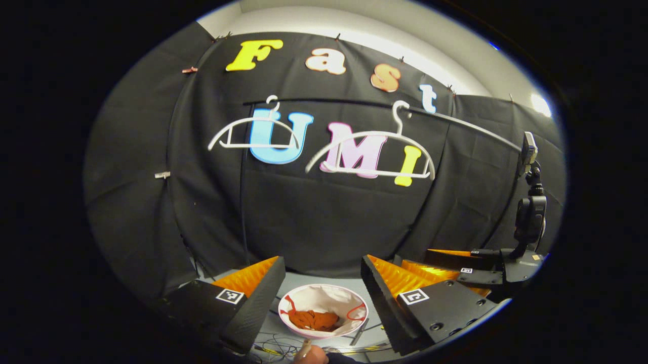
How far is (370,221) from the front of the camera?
0.97 metres

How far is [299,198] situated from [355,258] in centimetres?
67.7

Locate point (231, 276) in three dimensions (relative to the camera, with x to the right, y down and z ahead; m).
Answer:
(-0.070, 0.079, 0.088)

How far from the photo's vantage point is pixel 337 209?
921mm

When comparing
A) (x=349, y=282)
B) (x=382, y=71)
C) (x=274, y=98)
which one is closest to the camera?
(x=274, y=98)

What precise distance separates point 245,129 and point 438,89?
1.34m

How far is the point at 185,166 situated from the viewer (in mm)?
649

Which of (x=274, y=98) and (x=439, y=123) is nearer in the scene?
(x=274, y=98)

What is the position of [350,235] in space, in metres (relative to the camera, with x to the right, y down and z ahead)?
(0.177, 0.381, 0.989)

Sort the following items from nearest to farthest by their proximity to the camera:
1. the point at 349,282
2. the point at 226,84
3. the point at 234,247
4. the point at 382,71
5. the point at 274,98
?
the point at 274,98, the point at 226,84, the point at 382,71, the point at 234,247, the point at 349,282

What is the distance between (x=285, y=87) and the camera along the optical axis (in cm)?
67.9

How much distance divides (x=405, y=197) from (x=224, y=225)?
1.20 meters

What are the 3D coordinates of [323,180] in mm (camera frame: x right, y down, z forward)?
(-1, -24, 858)

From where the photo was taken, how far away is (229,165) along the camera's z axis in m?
0.75

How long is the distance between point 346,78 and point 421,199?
1.01 metres

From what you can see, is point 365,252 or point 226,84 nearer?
point 226,84

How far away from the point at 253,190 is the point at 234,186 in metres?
0.11

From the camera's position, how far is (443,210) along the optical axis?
2.855 ft

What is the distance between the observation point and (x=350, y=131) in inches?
31.52

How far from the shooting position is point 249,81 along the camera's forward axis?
0.62 m

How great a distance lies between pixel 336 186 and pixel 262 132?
1.664 feet

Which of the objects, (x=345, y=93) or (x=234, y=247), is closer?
(x=345, y=93)

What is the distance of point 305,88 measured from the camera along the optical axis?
70.1 centimetres
